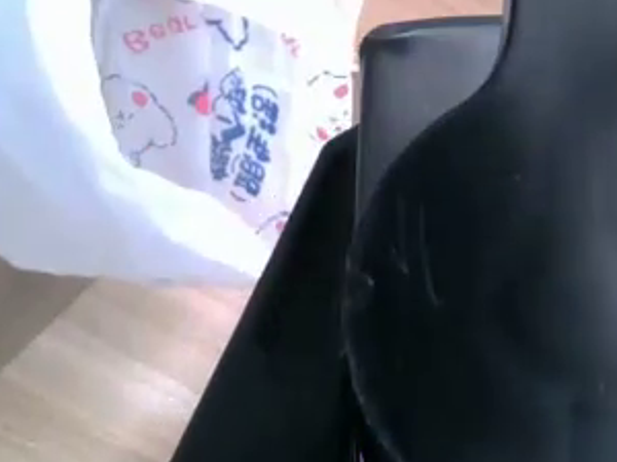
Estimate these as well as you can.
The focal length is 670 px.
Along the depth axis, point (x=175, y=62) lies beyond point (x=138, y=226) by 2.6 inches.
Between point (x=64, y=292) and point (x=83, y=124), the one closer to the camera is point (x=83, y=124).
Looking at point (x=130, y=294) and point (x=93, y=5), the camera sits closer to point (x=93, y=5).
